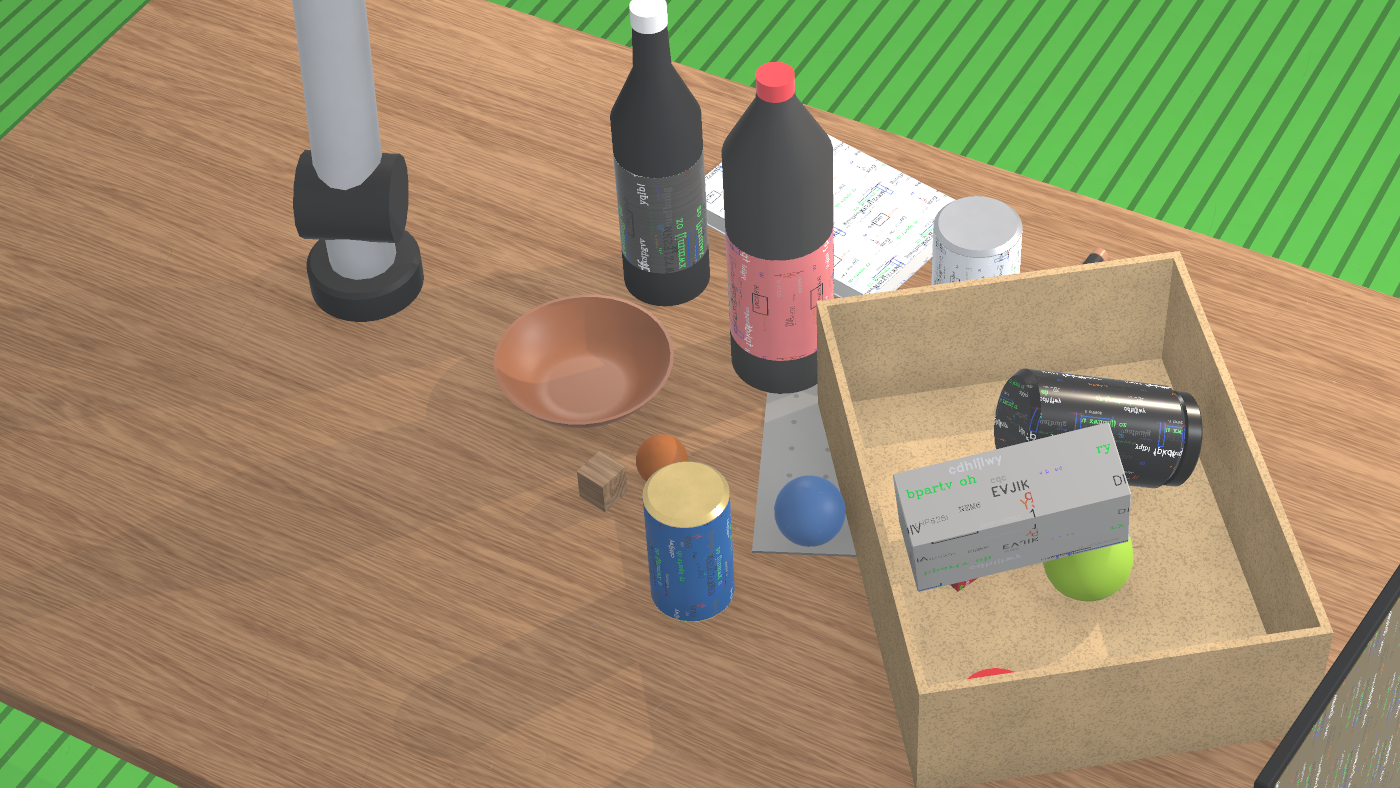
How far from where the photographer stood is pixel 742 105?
2507 millimetres

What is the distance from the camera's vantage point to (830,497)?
6.882 ft

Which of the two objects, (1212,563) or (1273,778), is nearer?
(1273,778)

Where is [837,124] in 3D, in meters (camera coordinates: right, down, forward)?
(0.128, -0.250, 2.482)

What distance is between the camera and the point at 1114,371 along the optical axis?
2.244 meters

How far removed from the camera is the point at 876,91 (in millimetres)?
3888

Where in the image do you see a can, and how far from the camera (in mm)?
(689,541), 2010 mm

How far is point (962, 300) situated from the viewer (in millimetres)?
2165

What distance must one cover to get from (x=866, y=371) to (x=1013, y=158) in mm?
1628

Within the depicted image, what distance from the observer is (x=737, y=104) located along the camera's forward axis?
2508mm

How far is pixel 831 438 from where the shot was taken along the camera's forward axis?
2178 mm

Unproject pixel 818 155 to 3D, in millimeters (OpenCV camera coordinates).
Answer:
(92, -186, 2084)

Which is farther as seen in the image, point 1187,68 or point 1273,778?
point 1187,68

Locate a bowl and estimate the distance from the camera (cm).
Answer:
(583, 360), 228.1 cm

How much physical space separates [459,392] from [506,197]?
0.803 feet

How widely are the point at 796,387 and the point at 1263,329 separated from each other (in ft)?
1.326

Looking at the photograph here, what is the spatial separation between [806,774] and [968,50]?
2137mm

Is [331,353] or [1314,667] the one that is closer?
[1314,667]

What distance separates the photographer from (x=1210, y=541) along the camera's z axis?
6.931 ft
